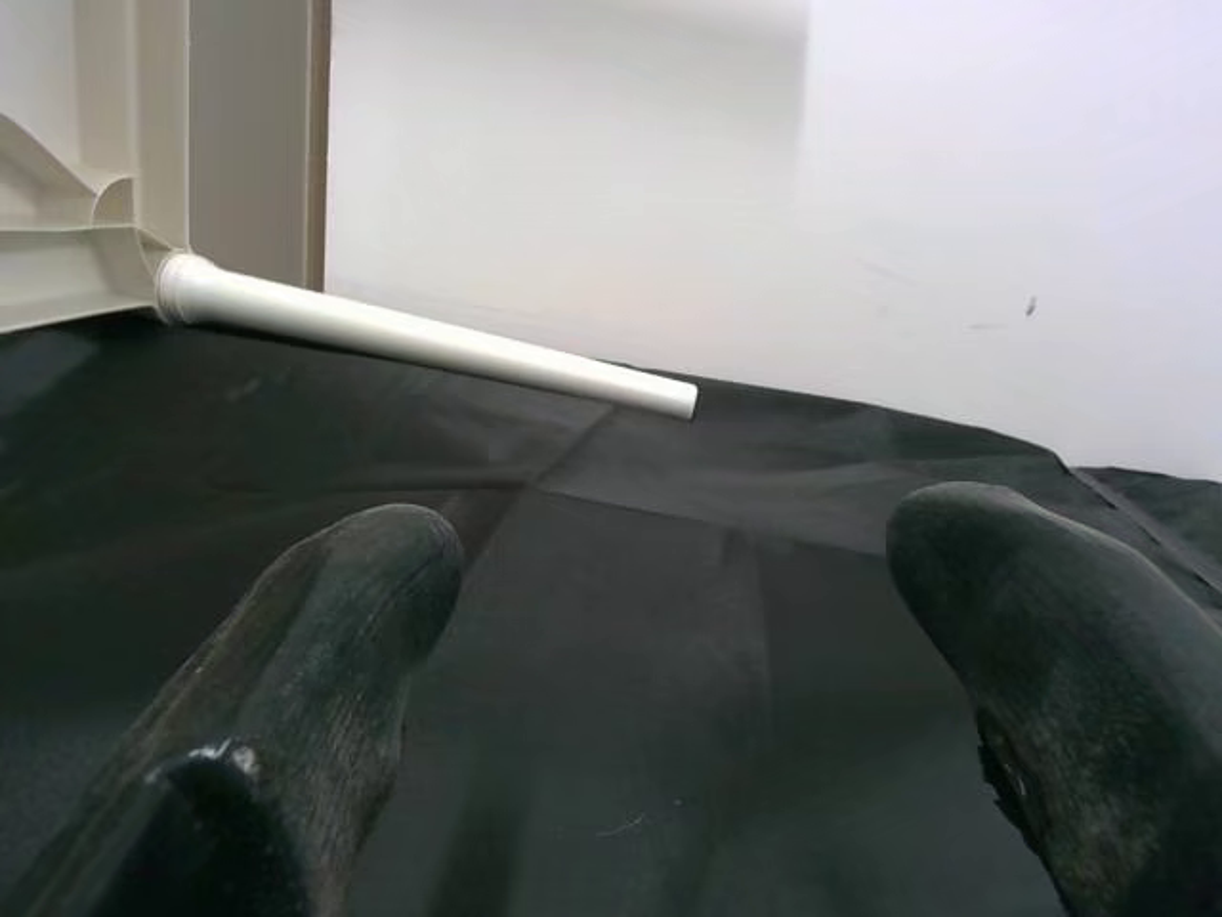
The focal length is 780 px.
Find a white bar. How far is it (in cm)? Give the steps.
Location: (197, 291)
Opposite edges: (158, 282), (691, 415)
Apparent size = √((691 - 158)² + (415 - 282)²) = 549 px
Actual size ≈ 35.9 cm
Distance from the camera = focal length × actual size / apparent size = 780 × 35.9 / 549 = 51.0 cm
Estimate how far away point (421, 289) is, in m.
0.594
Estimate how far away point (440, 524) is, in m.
0.093
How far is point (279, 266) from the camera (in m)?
0.585
